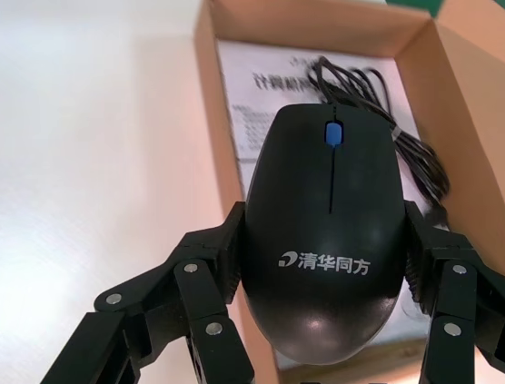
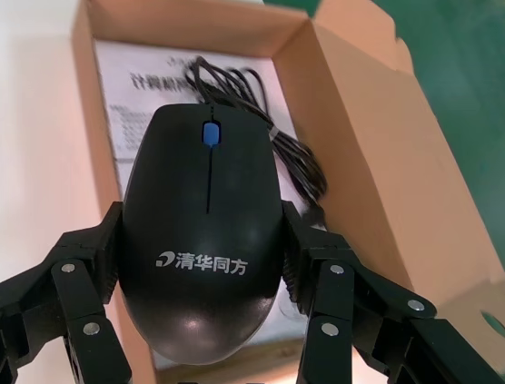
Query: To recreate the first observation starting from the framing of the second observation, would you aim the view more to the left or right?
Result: left
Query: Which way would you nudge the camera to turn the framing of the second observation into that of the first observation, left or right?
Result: left
